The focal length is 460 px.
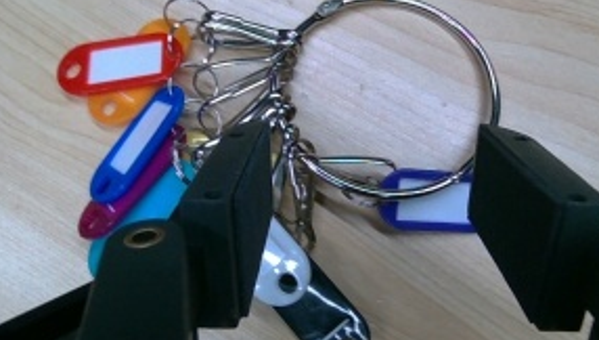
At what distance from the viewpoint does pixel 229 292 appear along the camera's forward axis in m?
0.08

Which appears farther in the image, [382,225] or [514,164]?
[382,225]

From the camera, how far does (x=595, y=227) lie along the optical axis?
0.07m

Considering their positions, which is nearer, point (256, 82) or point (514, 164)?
point (514, 164)

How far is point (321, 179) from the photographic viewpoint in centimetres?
16.8

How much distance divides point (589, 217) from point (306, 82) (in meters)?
0.12

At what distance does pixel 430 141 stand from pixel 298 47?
2.46 inches

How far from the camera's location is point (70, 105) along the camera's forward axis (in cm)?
17.4

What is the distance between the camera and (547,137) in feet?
0.56

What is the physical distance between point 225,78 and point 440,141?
0.284 feet

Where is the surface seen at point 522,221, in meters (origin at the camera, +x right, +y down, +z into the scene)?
(0.041, 0.009, 0.081)

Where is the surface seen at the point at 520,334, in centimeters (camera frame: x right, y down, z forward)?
(7.8, 5.8, 15.7)

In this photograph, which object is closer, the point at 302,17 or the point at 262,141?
the point at 262,141

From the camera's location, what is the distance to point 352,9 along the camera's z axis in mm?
183

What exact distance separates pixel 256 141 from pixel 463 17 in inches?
5.11

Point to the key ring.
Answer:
(415, 89)

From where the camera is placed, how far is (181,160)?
0.504 ft

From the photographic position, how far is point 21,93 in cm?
17.5
